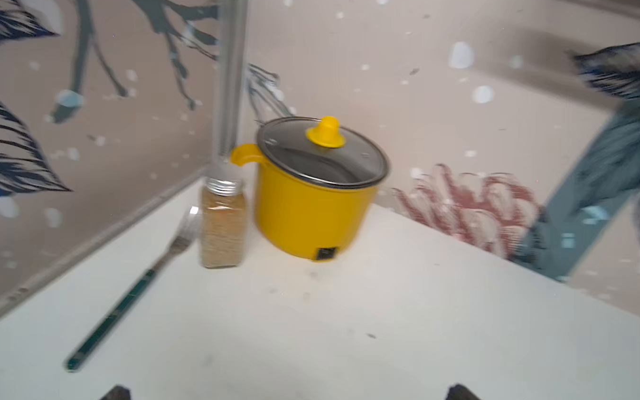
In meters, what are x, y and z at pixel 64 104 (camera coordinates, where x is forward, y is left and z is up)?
(0.329, 0.282, 0.098)

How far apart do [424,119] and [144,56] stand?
421mm

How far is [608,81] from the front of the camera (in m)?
0.456

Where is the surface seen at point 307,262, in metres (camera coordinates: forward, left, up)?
(0.426, 0.019, -0.079)

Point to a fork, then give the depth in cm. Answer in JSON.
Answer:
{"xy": [148, 276], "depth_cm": 33.5}

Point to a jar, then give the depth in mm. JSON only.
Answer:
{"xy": [223, 222], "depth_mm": 336}

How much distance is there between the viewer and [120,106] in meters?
0.398

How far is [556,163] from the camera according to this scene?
1.670 feet

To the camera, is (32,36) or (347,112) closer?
(32,36)

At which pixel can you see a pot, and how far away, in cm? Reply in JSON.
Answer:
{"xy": [310, 197], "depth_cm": 36.5}

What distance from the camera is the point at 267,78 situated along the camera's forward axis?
0.588m

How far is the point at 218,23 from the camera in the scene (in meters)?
0.526

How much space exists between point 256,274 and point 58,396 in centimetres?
21.4

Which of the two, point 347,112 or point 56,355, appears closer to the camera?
point 56,355

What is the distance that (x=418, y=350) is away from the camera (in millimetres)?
364

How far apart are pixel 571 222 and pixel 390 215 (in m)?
0.263

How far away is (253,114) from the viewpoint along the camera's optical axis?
0.623 m

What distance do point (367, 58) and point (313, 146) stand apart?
21.4 centimetres

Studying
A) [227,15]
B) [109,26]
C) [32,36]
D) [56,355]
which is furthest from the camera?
[227,15]

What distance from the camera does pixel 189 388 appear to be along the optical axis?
265 mm
